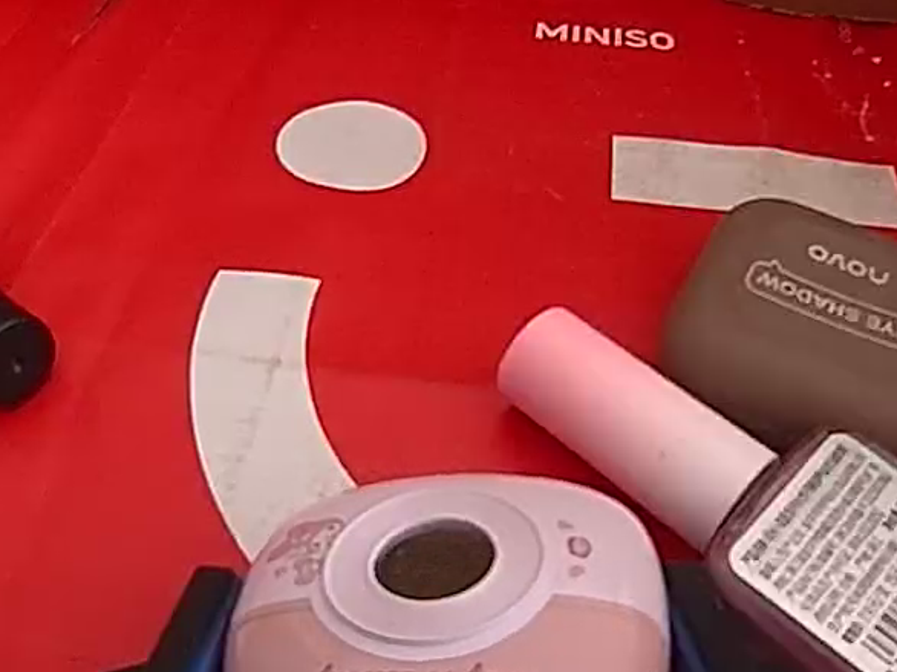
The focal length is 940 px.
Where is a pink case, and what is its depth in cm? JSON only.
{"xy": [443, 651], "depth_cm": 9.1}
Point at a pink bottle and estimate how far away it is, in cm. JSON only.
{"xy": [749, 498], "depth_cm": 11.8}
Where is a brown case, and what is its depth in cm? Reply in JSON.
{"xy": [818, 322], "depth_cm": 13.7}
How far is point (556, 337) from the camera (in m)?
0.14
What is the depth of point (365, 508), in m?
0.11
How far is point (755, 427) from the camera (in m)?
0.13
